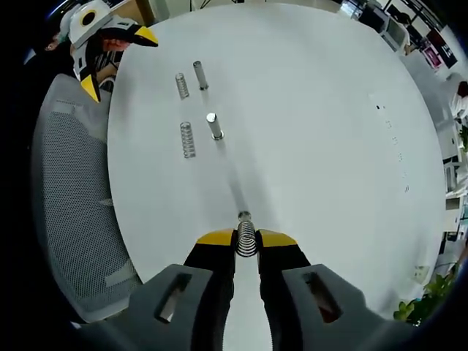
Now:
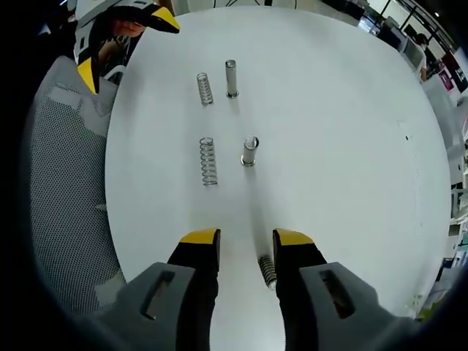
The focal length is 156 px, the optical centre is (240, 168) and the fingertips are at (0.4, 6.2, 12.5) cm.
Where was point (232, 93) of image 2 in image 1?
[203, 86]
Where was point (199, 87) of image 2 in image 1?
[178, 85]
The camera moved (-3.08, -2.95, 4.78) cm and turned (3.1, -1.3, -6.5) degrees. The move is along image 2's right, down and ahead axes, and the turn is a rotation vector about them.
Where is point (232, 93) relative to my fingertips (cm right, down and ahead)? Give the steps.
Match in image 1: (203, 86)
Lens distortion: too large to triangulate
Depth by eye ≈ 18.8 cm
Right of the camera ≈ -1.1 cm
Down from the camera ≈ -9.9 cm
From the fingertips = (right, down, depth) − fingertips = (-1.1, -9.9, 18.8) − (0.4, 6.2, 12.5) = (-1.5, -16.1, 6.3) cm
Between the fingers? no
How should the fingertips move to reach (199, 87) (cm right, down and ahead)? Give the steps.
Match in image 1: (178, 85)
Lens distortion: too large to triangulate
Depth by eye ≈ 19.4 cm
Right of the camera ≈ -5.7 cm
Down from the camera ≈ -11.4 cm
From the fingertips = (right, down, depth) − fingertips = (-5.7, -11.4, 19.4) − (0.4, 6.2, 12.5) = (-6.1, -17.6, 6.9) cm
Between the fingers? no
